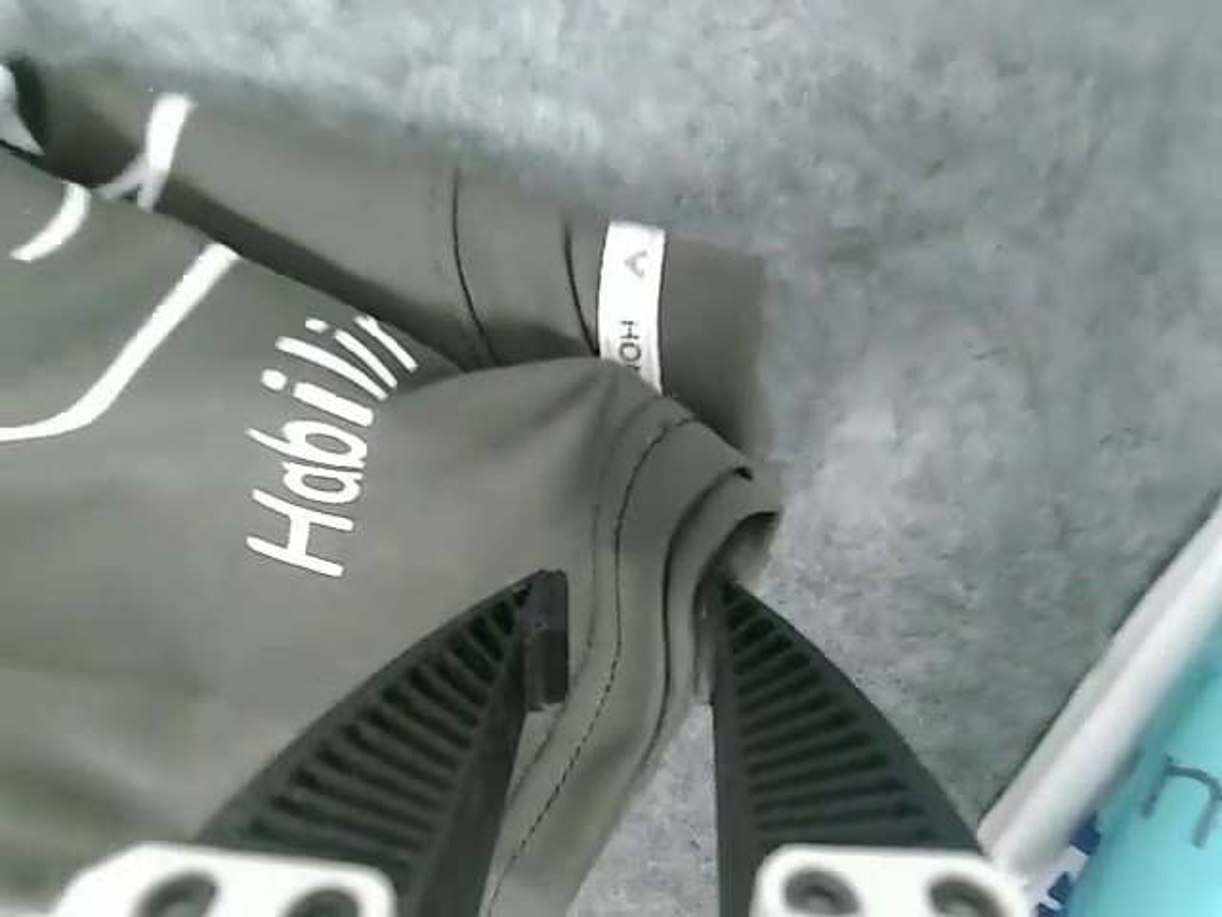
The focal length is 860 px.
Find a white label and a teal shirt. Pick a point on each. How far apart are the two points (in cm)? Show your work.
White label: pixel (631, 295), depth ≈ 15.0 cm
Teal shirt: pixel (1165, 767), depth ≈ 15.5 cm
Difference across the image ≈ 12.8 cm
Depth difference = 15.5 - 15.0 = 0.5 cm
Distance = √(difference across the image² + depth difference²) = √(12.8² + 0.5²) = 12.8 cm
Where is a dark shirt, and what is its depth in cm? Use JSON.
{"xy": [289, 480], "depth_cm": 14.9}
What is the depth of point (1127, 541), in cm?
18.4
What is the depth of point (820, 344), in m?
0.171
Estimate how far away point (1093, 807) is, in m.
0.195
